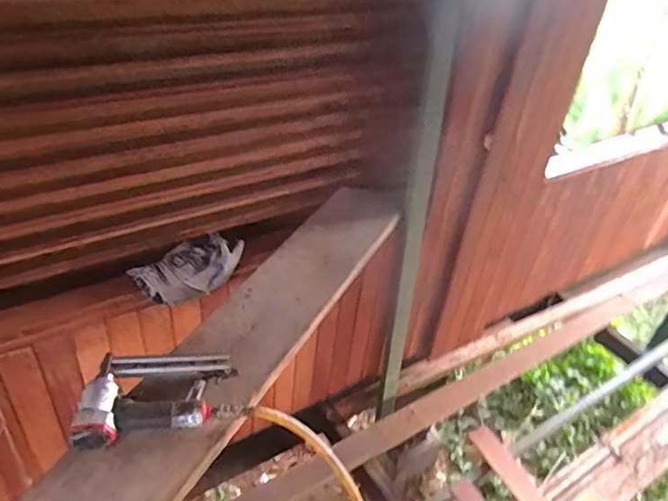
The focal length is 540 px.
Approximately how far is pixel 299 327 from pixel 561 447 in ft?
6.872

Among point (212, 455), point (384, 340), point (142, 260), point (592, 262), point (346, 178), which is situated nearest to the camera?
point (212, 455)

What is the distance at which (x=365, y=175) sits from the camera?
1488 millimetres

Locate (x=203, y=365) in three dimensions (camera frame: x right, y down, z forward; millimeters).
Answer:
(-221, 194, 907)

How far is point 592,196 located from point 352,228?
1124 millimetres

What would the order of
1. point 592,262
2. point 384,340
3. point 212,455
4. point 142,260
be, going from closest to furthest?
point 212,455 < point 142,260 < point 384,340 < point 592,262

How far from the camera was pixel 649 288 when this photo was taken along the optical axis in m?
2.393

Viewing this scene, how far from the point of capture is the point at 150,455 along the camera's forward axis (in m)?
0.800

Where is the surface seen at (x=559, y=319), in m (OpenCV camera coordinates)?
(0.931, 0.285, 2.197)

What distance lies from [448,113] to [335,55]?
0.996ft

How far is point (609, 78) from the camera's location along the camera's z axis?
1967mm

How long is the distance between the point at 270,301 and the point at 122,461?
15.90 inches

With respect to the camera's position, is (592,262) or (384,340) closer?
(384,340)

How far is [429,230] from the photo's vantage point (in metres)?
1.533

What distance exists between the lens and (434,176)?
1.403m

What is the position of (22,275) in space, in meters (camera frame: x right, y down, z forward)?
(-0.631, 0.052, 1.093)

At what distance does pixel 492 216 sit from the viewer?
1583mm

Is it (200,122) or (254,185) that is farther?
(254,185)

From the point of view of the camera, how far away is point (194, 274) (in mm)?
1134

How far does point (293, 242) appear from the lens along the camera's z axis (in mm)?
1263

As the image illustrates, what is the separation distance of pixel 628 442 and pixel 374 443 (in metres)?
0.829

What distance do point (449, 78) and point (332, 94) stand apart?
11.02 inches

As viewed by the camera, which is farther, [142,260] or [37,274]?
[142,260]
